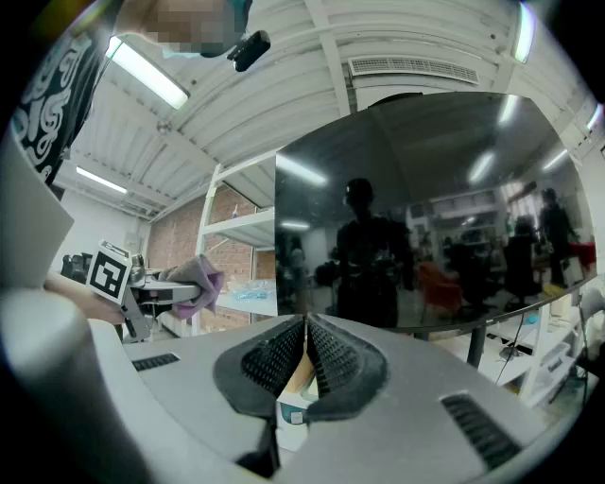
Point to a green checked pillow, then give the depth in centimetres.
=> This image doesn't seem to have a green checked pillow in it.
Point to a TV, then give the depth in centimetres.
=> (426, 218), 27.6 centimetres
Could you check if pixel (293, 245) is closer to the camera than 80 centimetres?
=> yes
